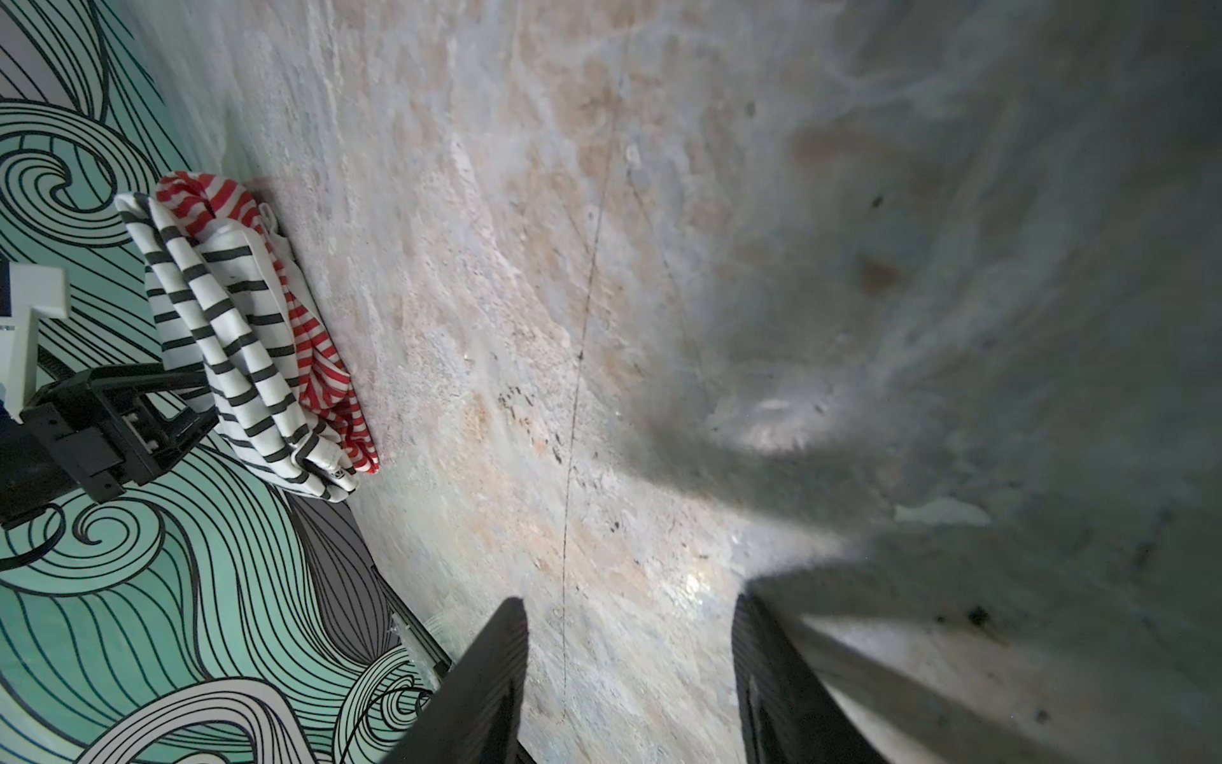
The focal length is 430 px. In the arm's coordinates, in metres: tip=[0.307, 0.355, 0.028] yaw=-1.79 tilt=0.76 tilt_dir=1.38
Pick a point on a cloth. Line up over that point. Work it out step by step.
Cloth: pixel (218, 300)
Going straight down, the gripper lands at: (622, 621)
Error right in the picture ≈ -0.264 m
Error up in the picture ≈ 0.015 m
Picture right, in the arm's axes = (cos(yaw), sin(yaw)) = (cos(-1.79), sin(-1.79)) = (-0.217, -0.976)
Picture up, in the arm's axes = (-sin(yaw), cos(yaw)) = (0.976, -0.217)
Move = error right · picture right + error up · picture up = -0.264 · (-0.217, -0.976) + 0.015 · (0.976, -0.217) = (0.072, 0.254) m
Goal = tip + move = (0.307, 0.355) + (0.072, 0.254) = (0.379, 0.609) m
Length of the move = √(0.072² + 0.254²) = 0.264 m
Lined up to begin with (within 0.02 m)? 0.264 ≥ 0.02, so no
